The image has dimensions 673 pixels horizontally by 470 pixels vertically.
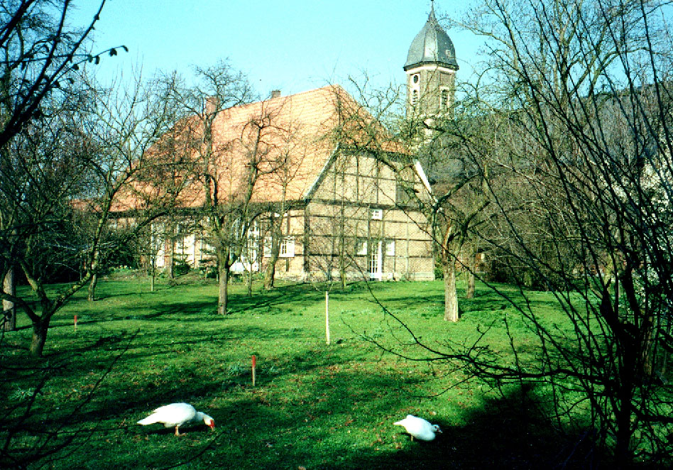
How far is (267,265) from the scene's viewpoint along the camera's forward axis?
87.6 feet

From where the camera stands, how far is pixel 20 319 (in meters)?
16.9

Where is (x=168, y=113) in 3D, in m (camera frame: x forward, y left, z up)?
(12.48, 3.62, 2.62)

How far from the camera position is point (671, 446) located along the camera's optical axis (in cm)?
212

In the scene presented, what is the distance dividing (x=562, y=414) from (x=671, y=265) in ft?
2.51

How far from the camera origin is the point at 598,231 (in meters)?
2.47

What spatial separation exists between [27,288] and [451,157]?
2014 cm

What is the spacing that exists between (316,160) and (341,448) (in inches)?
854

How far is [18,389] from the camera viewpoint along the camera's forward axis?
28.1ft

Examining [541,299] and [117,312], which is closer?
[117,312]

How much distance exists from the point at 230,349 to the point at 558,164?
10.9 metres

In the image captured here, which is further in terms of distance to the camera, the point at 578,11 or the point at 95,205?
the point at 95,205

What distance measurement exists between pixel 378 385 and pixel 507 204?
409cm

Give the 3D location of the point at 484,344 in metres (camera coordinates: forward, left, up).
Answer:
(12.16, -3.11, -2.30)

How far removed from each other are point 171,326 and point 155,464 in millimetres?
9949

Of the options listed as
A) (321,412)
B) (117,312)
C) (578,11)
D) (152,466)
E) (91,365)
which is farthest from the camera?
(117,312)

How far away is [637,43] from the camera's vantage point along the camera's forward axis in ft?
20.9

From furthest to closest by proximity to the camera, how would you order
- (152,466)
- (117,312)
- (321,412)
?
(117,312) > (321,412) > (152,466)

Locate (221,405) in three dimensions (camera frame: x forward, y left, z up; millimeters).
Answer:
(8180, 1629, -2411)

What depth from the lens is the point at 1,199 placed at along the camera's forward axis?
456 inches

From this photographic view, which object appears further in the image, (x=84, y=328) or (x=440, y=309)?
(x=440, y=309)

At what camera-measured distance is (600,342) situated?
11.4 metres

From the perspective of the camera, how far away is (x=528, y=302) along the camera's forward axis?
230cm
